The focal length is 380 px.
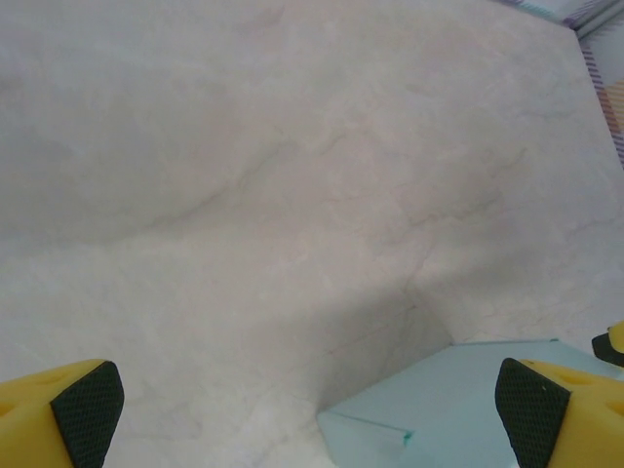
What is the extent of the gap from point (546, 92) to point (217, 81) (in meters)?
0.499

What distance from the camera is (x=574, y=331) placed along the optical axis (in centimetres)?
44.4

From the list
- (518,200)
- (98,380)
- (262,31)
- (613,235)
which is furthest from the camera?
(613,235)

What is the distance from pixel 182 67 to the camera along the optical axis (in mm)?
314

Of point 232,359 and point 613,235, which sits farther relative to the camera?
point 613,235

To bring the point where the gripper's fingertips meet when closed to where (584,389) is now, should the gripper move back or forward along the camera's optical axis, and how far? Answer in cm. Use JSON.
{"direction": "back", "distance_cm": 2.1}

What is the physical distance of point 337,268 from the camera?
0.328m

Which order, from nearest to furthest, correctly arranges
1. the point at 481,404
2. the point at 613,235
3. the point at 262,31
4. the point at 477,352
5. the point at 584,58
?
the point at 481,404 → the point at 477,352 → the point at 262,31 → the point at 613,235 → the point at 584,58

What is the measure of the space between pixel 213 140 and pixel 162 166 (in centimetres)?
4.7

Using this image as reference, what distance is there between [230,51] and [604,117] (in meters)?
0.633

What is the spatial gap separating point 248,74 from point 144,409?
27.7 cm

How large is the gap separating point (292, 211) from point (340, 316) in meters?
0.096

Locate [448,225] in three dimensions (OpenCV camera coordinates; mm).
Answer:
(148, -10, 398)

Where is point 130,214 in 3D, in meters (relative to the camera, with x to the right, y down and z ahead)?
(-0.123, -0.014, 0.266)

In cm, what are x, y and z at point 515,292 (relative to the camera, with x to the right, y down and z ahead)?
(22.9, 6.3, 41.7)

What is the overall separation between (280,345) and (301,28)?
1.003 feet

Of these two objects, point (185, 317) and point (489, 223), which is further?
point (489, 223)

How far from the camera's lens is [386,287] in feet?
1.129

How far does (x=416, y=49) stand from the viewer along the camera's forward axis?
453mm

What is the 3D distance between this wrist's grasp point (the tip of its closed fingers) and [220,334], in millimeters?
193

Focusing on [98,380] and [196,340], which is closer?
[98,380]

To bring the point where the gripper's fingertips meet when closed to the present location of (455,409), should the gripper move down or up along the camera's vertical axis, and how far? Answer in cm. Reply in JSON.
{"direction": "down", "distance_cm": 6.6}

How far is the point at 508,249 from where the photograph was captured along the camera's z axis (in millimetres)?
431

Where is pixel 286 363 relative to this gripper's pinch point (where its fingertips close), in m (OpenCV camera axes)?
(-0.016, 0.061, 0.194)

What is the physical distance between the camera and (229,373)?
0.267 metres

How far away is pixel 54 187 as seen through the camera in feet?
0.821

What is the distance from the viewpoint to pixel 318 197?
33.8 centimetres
